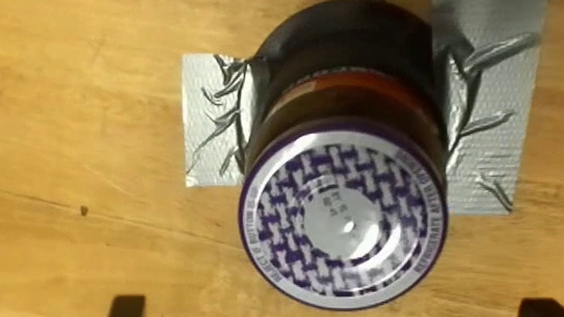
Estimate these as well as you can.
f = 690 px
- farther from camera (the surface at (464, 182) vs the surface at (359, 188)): the surface at (464, 182)
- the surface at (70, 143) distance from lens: 37.4cm
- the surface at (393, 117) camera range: 22.6cm
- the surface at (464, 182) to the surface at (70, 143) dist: 20.9cm
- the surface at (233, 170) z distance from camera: 36.9cm
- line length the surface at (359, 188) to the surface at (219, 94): 15.4cm
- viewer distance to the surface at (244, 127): 36.0cm
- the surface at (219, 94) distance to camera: 35.6cm
